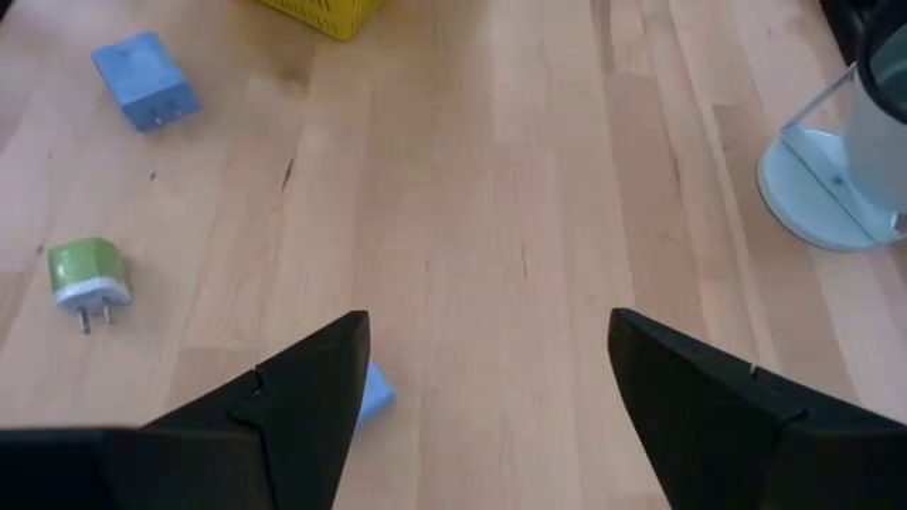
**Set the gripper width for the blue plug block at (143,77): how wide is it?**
43 millimeters

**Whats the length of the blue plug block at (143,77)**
60 millimeters

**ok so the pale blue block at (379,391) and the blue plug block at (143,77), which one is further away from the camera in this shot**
the blue plug block

